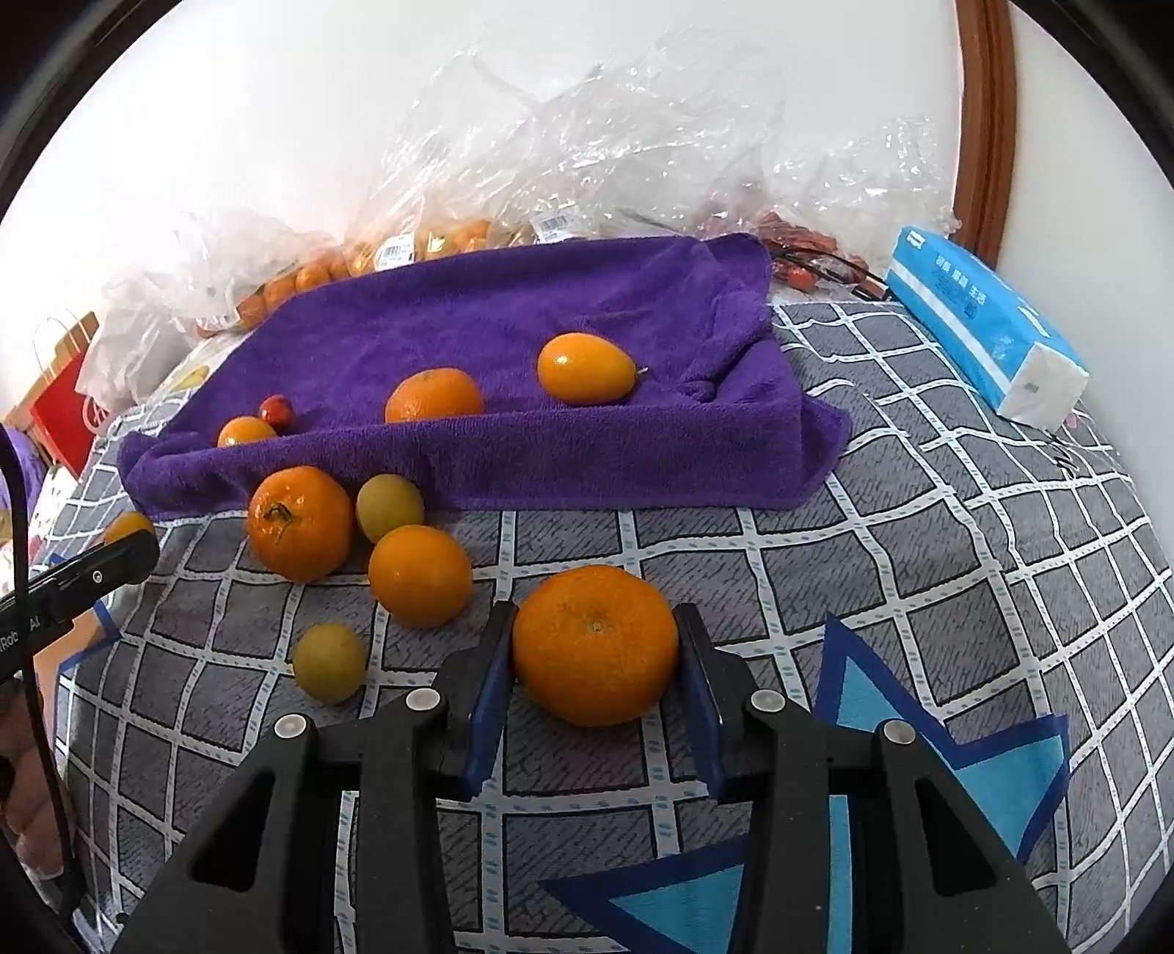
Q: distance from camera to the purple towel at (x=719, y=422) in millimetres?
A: 141 mm.
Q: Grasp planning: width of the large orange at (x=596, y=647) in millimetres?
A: 37 mm.
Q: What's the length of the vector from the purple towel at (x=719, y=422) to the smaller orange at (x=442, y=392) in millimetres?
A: 103 mm.
